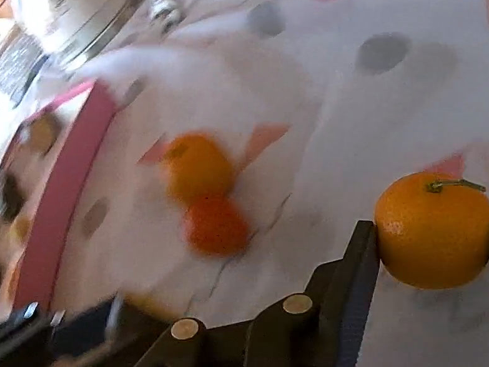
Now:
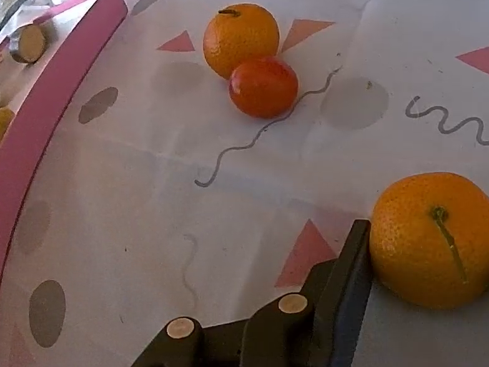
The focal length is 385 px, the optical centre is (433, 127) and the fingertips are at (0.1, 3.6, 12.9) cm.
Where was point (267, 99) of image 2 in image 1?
[220, 243]
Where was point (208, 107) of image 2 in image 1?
[177, 239]
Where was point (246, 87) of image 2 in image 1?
[200, 232]
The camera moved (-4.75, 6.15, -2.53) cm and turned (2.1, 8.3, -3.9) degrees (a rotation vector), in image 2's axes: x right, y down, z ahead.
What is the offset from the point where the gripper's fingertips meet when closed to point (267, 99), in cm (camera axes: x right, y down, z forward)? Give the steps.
Same point in image 1: (220, 243)
Lens distortion: too large to triangulate
Depth: about 15.1 cm
Right of the camera: about -7.0 cm
Down from the camera: about -1.2 cm
From the fingertips = (right, down, depth) - fingertips = (-7.0, -1.2, 15.1) - (0.1, 3.6, 12.9) = (-7.1, -4.8, 2.2) cm
Between the fingers? no
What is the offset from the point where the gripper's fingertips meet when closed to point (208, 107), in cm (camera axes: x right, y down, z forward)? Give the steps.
Same point in image 1: (177, 239)
Lens distortion: too large to triangulate
Depth: about 16.0 cm
Right of the camera: about -10.7 cm
Down from the camera: about -0.9 cm
From the fingertips = (right, down, depth) - fingertips = (-10.7, -0.9, 16.0) - (0.1, 3.6, 12.9) = (-10.8, -4.5, 3.1) cm
Between the fingers? no
